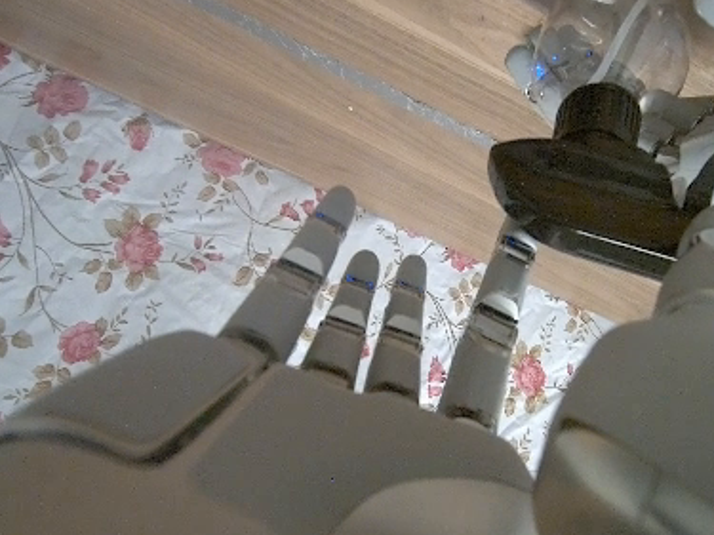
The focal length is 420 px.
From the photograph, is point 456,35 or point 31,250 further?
point 31,250

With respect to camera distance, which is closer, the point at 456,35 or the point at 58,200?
the point at 456,35

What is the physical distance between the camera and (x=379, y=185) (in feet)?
1.847

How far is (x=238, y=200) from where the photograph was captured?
0.645 m

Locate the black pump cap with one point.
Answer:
[589, 183]

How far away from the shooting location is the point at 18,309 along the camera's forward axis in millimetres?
600

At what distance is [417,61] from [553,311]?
460mm

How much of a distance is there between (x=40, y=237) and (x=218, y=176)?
21.8 cm

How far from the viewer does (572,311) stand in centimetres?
65.0

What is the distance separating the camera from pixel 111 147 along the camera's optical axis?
64.4 cm

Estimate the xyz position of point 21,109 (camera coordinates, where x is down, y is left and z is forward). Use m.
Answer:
(-0.182, 0.413, 0.639)

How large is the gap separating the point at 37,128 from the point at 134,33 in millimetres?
239

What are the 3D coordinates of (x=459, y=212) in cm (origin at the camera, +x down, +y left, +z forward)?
(-6.5, -13.5, 53.4)

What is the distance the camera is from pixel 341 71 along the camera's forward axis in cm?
39.9

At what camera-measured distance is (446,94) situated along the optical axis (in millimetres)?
364

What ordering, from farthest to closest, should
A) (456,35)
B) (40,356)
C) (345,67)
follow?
(40,356) → (345,67) → (456,35)

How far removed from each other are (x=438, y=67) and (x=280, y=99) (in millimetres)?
202

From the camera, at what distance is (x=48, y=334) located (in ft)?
1.956
